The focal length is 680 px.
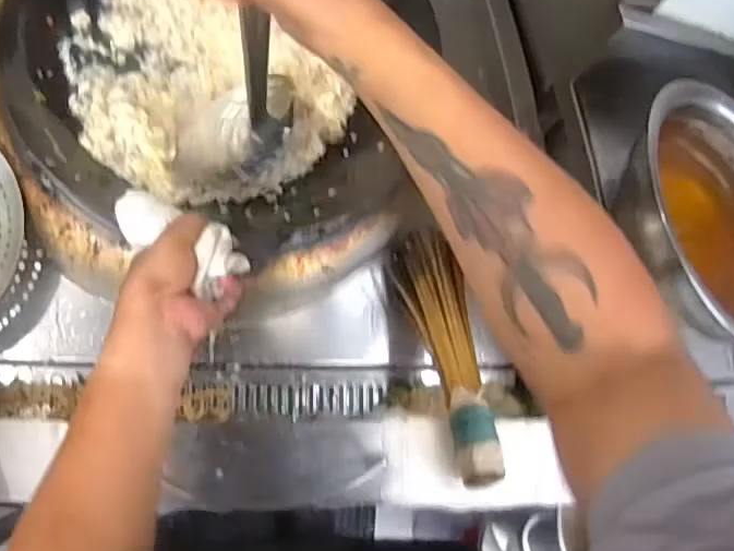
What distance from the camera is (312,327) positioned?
96.6 cm

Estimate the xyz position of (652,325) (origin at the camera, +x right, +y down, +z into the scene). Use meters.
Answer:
(0.156, 0.023, 0.339)

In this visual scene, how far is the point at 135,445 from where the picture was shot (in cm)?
40.4

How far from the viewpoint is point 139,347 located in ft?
1.42

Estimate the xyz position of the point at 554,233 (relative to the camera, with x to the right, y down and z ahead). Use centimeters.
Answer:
(9.8, -2.2, 33.9)

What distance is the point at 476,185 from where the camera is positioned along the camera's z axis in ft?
1.11

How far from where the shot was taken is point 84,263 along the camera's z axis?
2.162 ft

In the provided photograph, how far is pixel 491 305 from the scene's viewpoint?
1.218 ft

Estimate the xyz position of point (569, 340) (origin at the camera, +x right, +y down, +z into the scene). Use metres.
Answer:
(0.110, 0.032, 0.349)

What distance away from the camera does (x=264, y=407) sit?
751 millimetres

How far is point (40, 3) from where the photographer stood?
0.60 m

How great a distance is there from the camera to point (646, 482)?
0.27m
